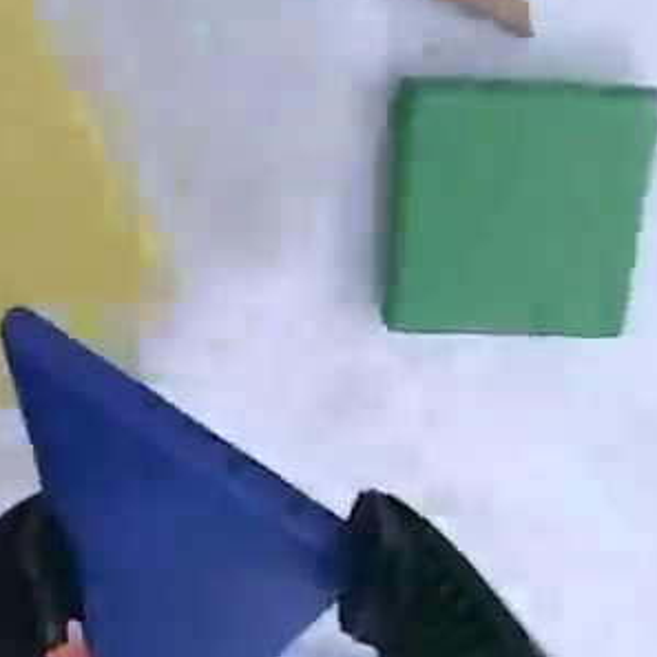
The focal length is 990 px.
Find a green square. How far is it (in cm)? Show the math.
Position in the image: (516, 175)
Edge pixels: (516, 333), (528, 82)
Size in pixels = √((528 − 516)² + (333 − 82)²) = 251 px
Physical size ≈ 3.7 cm
Depth = focal length × physical size / size in pixels = 990 × 3.7 / 251 = 14.6 cm
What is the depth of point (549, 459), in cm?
16.4
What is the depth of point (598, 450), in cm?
16.3
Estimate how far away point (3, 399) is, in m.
0.16
